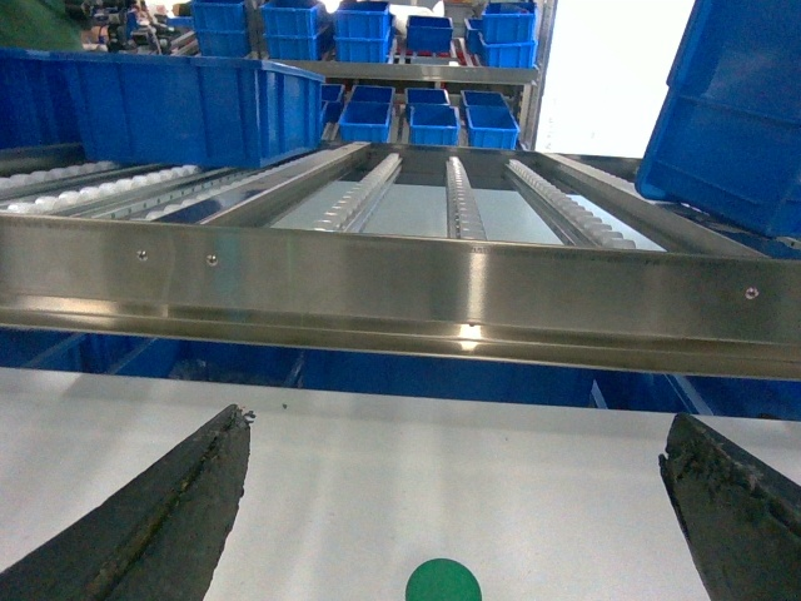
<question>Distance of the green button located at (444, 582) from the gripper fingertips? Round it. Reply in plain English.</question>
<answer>Straight-line range from the fingertips to the green button located at (444, 582): 7 inches.</answer>
